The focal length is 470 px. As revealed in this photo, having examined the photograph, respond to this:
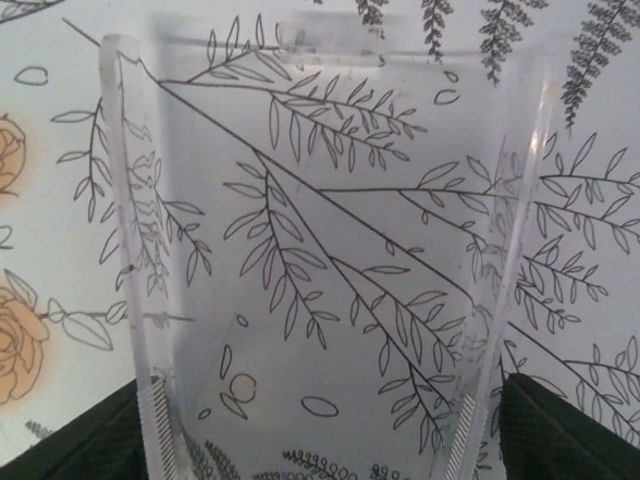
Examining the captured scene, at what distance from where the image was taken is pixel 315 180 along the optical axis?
9.7 centimetres

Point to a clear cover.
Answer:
(319, 247)

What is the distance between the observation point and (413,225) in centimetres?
9.6

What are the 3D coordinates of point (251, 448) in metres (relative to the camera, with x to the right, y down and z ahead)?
(-0.014, 0.044, 0.098)

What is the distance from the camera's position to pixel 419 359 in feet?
0.318

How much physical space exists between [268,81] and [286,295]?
0.044 m

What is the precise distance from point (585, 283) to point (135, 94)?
0.101 m

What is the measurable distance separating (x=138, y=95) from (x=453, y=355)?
0.085 m

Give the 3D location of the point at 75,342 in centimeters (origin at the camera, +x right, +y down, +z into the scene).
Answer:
(-5.2, 2.2, 9.9)

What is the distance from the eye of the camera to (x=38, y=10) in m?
0.098

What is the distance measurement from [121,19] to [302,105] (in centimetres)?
4.2

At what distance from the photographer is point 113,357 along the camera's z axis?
0.099 metres

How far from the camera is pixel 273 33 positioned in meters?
0.096

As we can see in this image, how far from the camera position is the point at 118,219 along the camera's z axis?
9.8 centimetres

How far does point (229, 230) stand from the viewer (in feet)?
0.319
